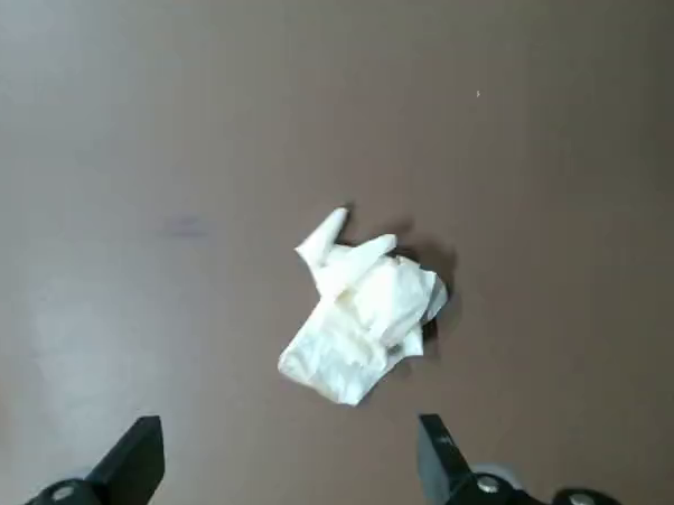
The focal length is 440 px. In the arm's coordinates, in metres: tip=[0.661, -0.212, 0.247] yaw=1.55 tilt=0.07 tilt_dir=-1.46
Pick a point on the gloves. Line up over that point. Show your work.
Gloves: pixel (363, 305)
Spot straight below the gripper: (325, 297)
Error right in the picture ≈ 0.032 m
Error up in the picture ≈ -0.005 m
Picture right, in the arm's axes = (cos(yaw), sin(yaw)) = (cos(1.55), sin(1.55)) = (0.021, 1.000)
Picture up, in the arm's axes = (-sin(yaw), cos(yaw)) = (-1.000, 0.021)
Move = error right * picture right + error up * picture up = 0.032 * (0.021, 1.000) + (-0.005) * (-1.000, 0.021) = (0.006, 0.032) m
Goal = tip + move = (0.661, -0.212) + (0.006, 0.032) = (0.667, -0.180) m
Length of the move = sqrt(0.006^2 + 0.032^2) = 0.033 m
Lined up before moving (within 0.02 m)? 0.033 >= 0.02, so no
